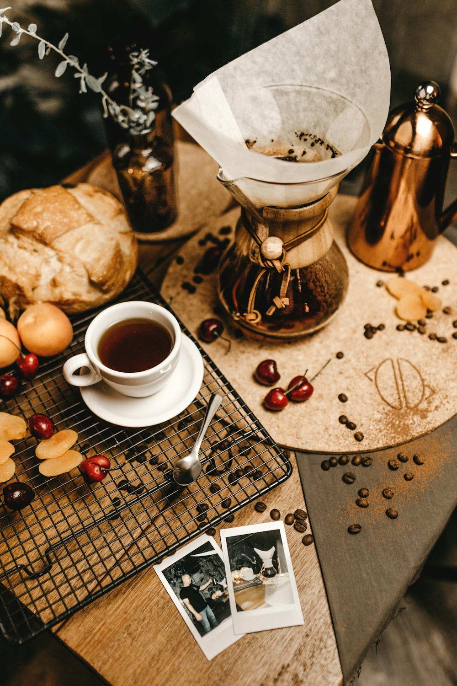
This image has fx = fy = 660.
The span of the white ceramic teacup from edge to edge is 85 millimeters.
The round cork board seen at (188, 190) lies at a distance from the white ceramic teacup seen at (124, 378) of about 388 millimeters.
The span of the dried apricot slice seen at (61, 463) along its longest direction is 41 millimeters.
The longest measurement of the white saucer is around 105 millimeters.
Physically, the round cork board seen at (188, 190) is about 192 millimeters in length.
